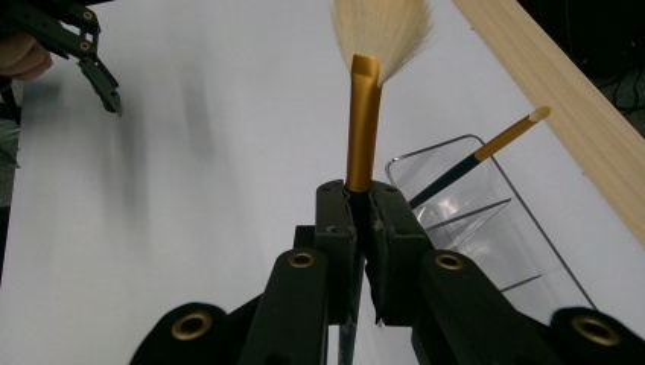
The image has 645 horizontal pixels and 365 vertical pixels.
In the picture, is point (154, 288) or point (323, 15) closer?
point (154, 288)

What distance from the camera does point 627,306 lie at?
0.246 m

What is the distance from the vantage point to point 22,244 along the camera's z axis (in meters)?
0.285

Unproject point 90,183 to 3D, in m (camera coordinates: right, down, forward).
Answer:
(-0.218, 0.001, 0.309)

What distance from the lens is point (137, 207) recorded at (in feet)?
0.970

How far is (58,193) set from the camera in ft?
1.004

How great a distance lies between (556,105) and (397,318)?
39.0 cm

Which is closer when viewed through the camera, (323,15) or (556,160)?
(556,160)

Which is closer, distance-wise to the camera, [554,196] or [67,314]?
[67,314]

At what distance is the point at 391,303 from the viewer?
7.5 centimetres

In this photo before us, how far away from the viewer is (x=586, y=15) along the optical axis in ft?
3.684

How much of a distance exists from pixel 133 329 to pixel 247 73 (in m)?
0.264

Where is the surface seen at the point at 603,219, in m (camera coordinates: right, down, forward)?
(0.239, 0.032, 0.279)

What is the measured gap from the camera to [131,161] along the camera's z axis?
0.318 metres

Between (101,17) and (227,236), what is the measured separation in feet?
1.142

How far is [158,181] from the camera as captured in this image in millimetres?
306

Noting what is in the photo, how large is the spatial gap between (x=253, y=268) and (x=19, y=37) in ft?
0.789

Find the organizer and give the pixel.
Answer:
[489, 228]
